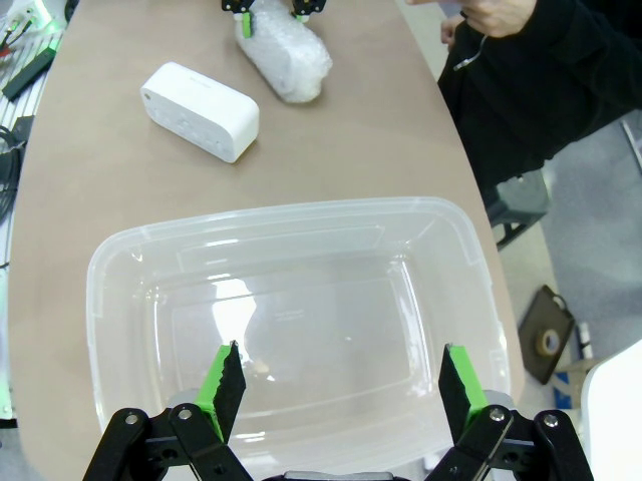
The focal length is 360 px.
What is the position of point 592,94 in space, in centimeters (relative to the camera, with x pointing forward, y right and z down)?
(43.0, 43.1, -24.5)

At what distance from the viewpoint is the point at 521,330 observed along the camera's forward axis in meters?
1.386

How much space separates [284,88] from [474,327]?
0.343 m

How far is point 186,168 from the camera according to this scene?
39.0 centimetres

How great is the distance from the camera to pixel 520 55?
0.482 meters

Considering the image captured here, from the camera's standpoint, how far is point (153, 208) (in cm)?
37.0

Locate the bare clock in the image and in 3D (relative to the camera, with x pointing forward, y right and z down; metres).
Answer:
[202,111], at (0.335, -0.120, -0.136)

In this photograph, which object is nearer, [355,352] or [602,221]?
[355,352]

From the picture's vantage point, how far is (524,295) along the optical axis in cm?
144.9

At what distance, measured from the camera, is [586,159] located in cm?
184.9

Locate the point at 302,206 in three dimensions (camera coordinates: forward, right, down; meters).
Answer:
(0.294, -0.016, -0.033)

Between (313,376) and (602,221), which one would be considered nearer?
(313,376)

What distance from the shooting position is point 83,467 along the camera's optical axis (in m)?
0.268

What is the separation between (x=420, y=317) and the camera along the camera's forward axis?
382 mm

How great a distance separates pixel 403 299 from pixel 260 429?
0.202 meters

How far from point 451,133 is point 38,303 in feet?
1.855

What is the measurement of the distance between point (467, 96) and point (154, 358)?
0.672 meters

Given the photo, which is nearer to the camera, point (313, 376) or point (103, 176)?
point (313, 376)

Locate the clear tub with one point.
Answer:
(292, 209)
